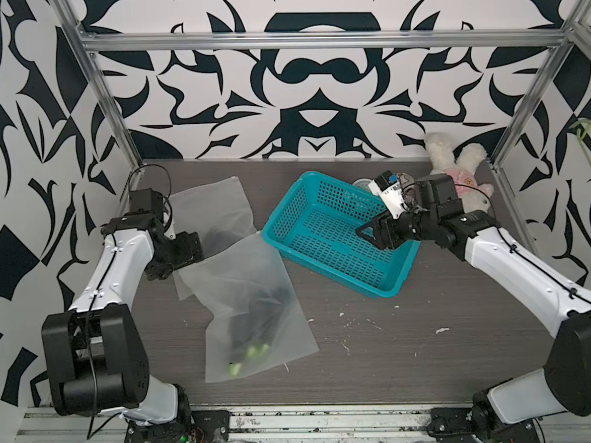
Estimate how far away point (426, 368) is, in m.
0.841
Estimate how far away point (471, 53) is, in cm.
99.4
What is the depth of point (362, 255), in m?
1.004
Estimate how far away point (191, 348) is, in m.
0.861
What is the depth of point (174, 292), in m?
0.926
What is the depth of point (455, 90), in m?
1.079
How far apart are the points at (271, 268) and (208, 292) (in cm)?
16.9
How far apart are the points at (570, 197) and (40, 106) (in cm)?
124.9
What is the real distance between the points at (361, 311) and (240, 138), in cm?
63.7
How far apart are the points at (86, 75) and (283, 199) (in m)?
0.601
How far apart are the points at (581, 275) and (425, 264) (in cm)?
35.5
